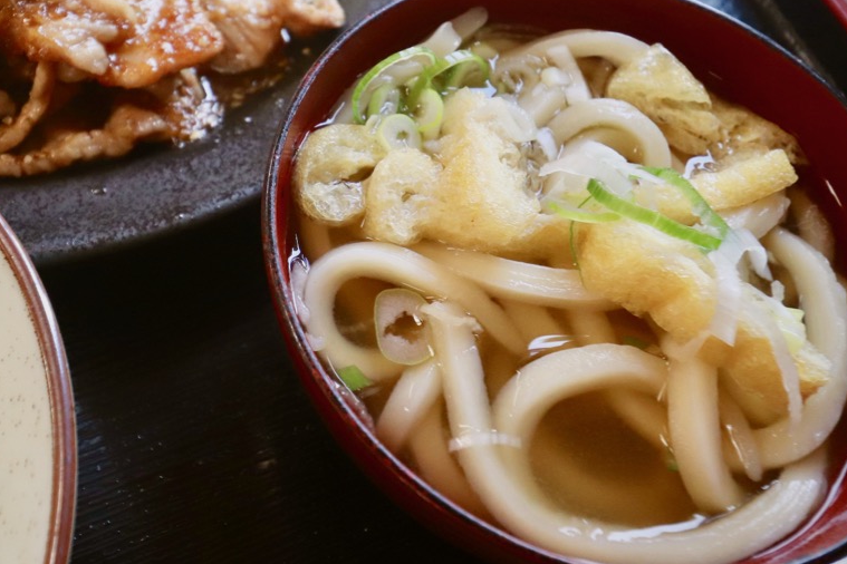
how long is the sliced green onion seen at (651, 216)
2.2 cm
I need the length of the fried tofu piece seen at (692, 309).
4.3 cm
